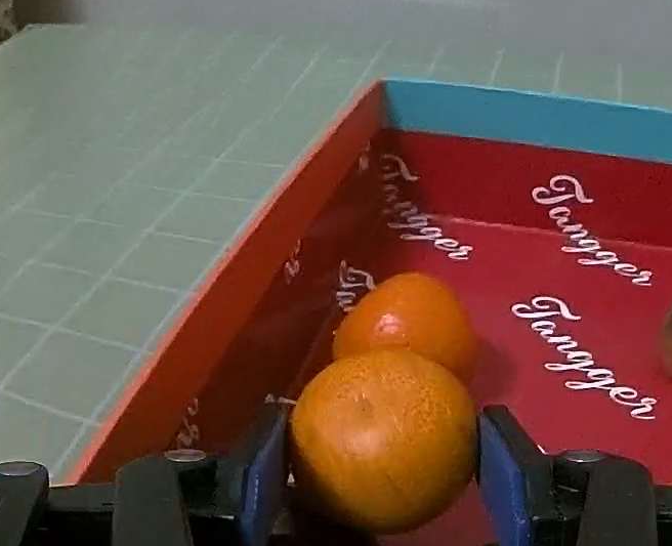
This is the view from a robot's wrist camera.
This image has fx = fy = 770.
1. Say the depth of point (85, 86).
approximately 45.6 centimeters
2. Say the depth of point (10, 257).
approximately 29.9 centimeters
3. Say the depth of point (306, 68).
approximately 46.1 centimeters
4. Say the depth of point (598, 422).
approximately 21.2 centimeters
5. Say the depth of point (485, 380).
approximately 23.0 centimeters
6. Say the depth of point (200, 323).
approximately 17.4 centimeters
